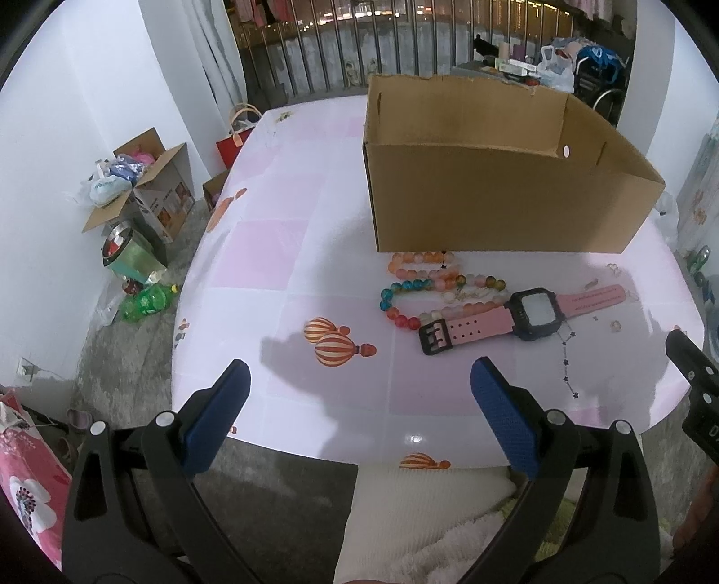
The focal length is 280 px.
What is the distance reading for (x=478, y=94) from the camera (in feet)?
0.915

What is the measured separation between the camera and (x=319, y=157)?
366mm

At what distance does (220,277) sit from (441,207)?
8.95 inches

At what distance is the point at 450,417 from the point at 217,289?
245 mm

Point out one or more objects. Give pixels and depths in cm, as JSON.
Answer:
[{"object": "cardboard box", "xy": [494, 180], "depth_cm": 17.0}]

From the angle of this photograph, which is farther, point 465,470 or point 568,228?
point 568,228

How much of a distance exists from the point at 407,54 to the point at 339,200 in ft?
7.110

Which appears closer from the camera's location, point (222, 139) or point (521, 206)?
point (521, 206)

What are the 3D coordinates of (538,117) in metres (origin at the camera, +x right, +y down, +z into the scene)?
(0.259, -0.247, 0.284)

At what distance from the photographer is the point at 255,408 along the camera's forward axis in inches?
7.60

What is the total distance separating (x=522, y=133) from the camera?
12.33 inches

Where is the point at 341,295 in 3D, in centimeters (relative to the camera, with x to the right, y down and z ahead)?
(-1.6, 0.8, 23.4)

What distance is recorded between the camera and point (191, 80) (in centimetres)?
77.7

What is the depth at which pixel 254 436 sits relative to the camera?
18.4cm

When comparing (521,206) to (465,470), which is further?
(521,206)

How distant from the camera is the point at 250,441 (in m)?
0.182

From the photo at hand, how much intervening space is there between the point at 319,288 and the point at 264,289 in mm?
54

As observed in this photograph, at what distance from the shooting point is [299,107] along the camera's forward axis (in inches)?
20.36
